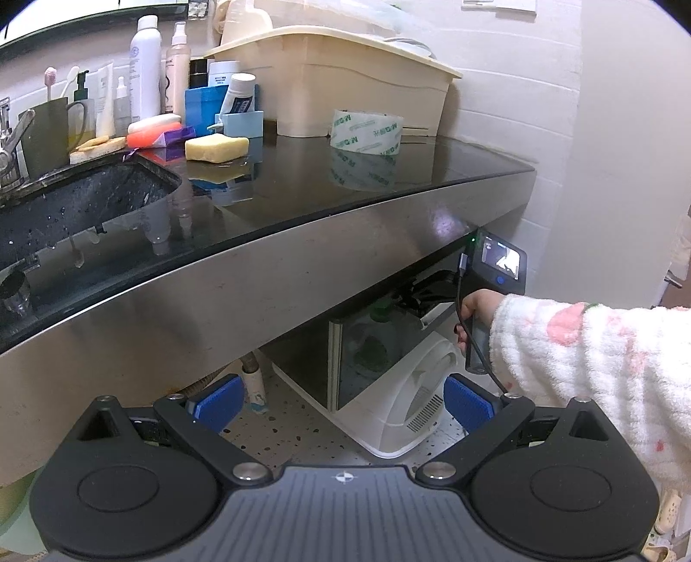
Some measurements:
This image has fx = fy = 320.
distance from camera to pixel (82,355) (inches): 3.8
estimated 3D distance, pixel (82,355) to pixel (509,72) (inches): 29.2
camera depth of pixel (353,68) (inches): 14.2
pixel (295,131) depth (from camera) (inches): 14.9
more distant of pixel (509,72) / pixel (156,361): pixel (509,72)
pixel (374,60) vs pixel (99,247) closest: pixel (99,247)
pixel (374,60) → pixel (295,131) length (inches): 6.4
pixel (353,68) → pixel (156,361) length (inches): 16.9
